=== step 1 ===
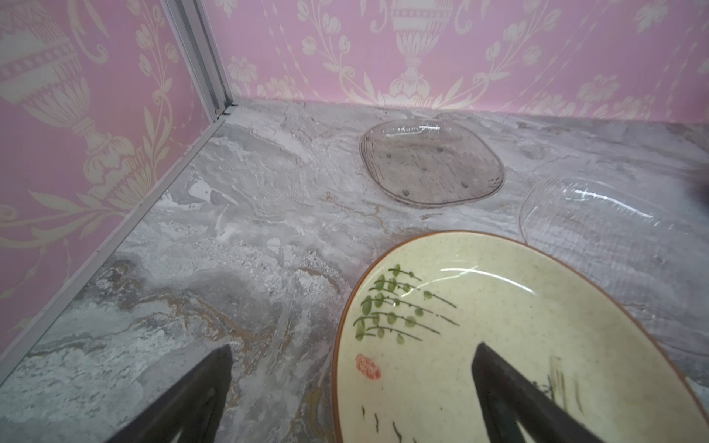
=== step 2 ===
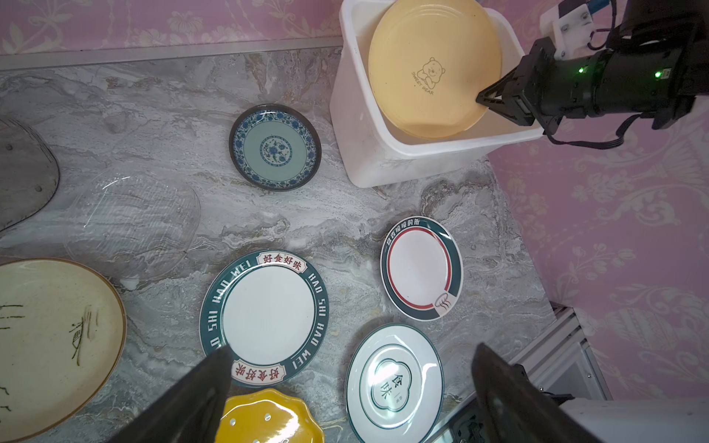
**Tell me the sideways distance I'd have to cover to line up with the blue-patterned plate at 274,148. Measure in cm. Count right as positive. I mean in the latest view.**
-13.0

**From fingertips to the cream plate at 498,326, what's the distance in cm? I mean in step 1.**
12.6

